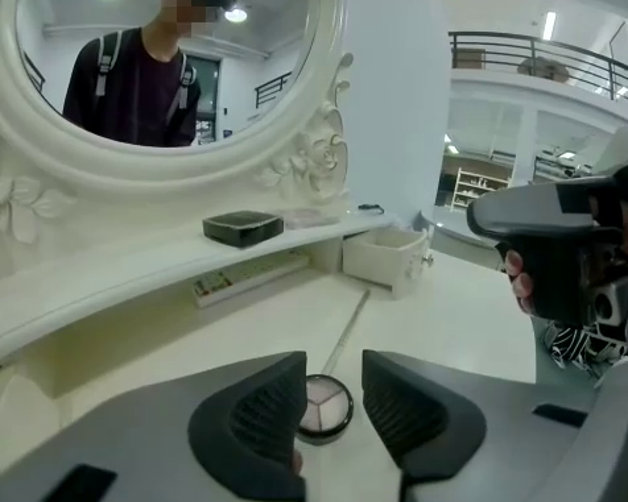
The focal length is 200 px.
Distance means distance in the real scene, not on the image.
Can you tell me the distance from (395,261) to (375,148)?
45.9 cm

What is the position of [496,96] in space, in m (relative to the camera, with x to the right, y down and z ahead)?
(2.662, -2.390, 1.838)

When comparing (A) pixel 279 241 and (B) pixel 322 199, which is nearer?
(A) pixel 279 241

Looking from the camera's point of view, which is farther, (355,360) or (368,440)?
(355,360)

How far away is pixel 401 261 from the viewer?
9.94 inches

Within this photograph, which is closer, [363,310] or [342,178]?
[363,310]

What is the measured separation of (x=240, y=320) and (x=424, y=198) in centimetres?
130.1

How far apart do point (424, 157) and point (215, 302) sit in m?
1.194

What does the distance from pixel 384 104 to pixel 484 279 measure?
0.578m

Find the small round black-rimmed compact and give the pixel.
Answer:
(323, 406)

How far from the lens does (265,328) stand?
0.214 m

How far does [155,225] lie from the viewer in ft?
0.685

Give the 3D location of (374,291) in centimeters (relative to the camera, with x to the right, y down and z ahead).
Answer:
(8.9, 6.2, 28.7)

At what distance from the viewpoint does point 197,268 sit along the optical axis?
15.4 centimetres

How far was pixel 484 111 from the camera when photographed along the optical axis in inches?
85.99

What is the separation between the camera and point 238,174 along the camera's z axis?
26.0cm

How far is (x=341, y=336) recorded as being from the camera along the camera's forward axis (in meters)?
0.205

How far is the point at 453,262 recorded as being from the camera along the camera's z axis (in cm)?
40.0
